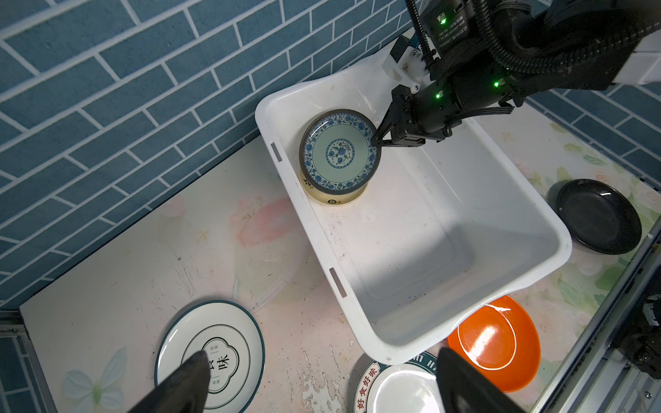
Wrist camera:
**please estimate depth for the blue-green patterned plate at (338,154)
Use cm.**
Roughly 42.9 cm.

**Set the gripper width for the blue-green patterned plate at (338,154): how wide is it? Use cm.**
Roughly 13.4 cm.

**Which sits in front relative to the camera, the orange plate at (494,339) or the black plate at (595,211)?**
The orange plate.

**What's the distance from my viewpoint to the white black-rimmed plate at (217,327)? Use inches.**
Roughly 16.1 in.

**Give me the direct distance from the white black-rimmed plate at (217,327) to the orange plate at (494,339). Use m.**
Roughly 0.485 m.

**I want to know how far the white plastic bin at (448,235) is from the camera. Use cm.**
Roughly 45.7 cm.

